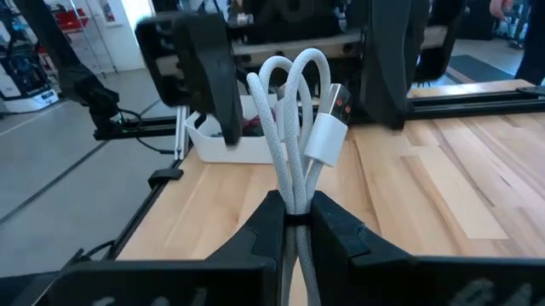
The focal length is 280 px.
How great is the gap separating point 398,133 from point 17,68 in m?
4.674

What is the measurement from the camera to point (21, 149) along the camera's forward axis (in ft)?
9.016

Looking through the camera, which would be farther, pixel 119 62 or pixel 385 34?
pixel 119 62

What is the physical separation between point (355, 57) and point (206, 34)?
8.9 centimetres

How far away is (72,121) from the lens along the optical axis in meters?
3.268

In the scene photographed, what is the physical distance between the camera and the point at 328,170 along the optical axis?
45.0 centimetres

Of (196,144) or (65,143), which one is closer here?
(196,144)

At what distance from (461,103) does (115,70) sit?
212.24 inches

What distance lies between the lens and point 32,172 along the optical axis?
2284 millimetres

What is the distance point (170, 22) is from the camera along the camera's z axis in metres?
0.150

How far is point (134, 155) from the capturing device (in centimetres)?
234.6

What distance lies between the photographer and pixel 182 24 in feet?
0.454

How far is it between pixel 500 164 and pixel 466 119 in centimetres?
15.6

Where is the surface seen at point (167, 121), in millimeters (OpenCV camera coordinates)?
(-252, -80, 672)

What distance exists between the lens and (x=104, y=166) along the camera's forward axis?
2251mm

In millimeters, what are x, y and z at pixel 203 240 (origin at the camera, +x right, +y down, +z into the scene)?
(-87, 112, 358)

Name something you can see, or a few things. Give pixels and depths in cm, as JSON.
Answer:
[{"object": "white plug", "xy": [328, 127], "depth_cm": 10.4}]

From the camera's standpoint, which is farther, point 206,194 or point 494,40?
point 494,40
